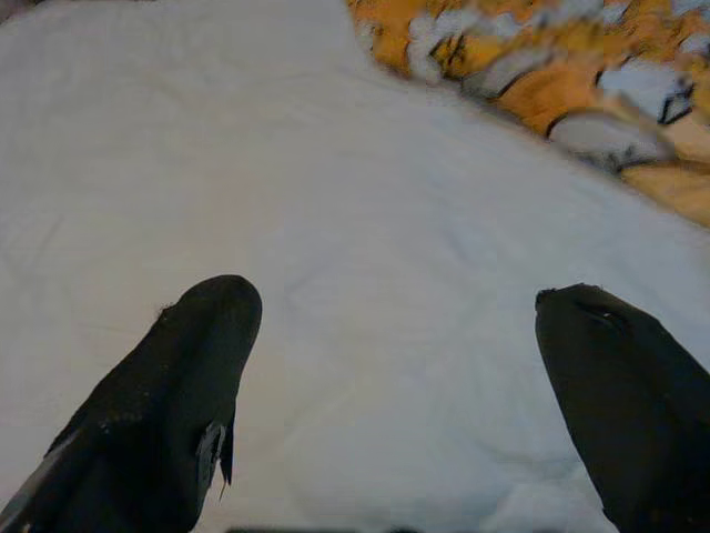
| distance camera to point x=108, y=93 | 63 centimeters |
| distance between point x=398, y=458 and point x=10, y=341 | 29 centimeters |
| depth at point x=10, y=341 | 32 centimeters |
